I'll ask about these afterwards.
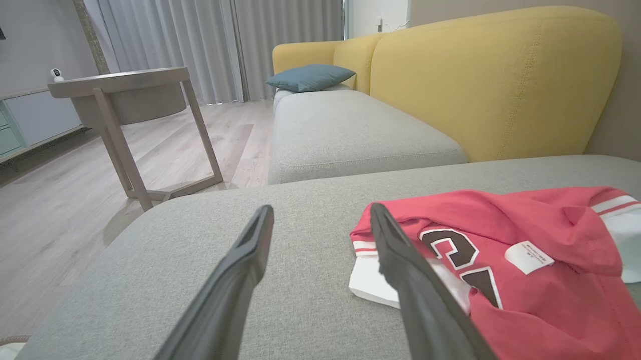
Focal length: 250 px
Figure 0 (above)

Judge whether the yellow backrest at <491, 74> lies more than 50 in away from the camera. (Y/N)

N

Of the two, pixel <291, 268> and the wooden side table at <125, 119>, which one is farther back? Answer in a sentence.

The wooden side table at <125, 119>, it's more distant.

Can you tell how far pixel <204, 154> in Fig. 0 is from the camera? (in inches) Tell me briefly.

Depth: 67 in.

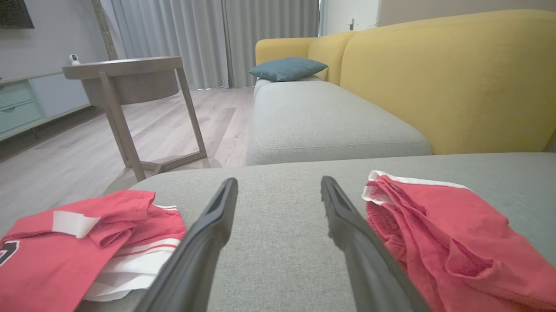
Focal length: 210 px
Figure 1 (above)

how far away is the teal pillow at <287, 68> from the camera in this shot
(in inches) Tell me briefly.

Roughly 63 in.

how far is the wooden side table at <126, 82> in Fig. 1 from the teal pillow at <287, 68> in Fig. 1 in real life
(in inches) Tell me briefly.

Approximately 45 in.

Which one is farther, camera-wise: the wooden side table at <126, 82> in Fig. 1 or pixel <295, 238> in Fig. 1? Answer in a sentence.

The wooden side table at <126, 82> in Fig. 1 is further away.

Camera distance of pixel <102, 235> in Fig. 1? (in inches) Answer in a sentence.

Its depth is about 9 in.

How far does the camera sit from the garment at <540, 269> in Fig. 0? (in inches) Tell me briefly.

8 in.

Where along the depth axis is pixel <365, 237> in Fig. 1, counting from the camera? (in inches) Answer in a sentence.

The camera is 3 in from pixel <365, 237> in Fig. 1.

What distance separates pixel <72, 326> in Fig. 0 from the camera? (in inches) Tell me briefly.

9 in, roughly.

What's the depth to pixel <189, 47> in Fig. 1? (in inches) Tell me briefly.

130 in or so.

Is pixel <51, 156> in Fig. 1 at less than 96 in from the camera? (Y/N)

Y

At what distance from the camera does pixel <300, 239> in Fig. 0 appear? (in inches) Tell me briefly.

Somewhere near 12 in.

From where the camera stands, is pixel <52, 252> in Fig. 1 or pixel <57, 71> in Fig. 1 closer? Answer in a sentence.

Pixel <52, 252> in Fig. 1 is the nearer one.

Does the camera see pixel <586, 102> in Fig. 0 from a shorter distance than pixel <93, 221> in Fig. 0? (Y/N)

Y

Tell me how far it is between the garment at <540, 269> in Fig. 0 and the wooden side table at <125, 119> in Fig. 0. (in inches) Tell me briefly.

About 43 in, straight-line.

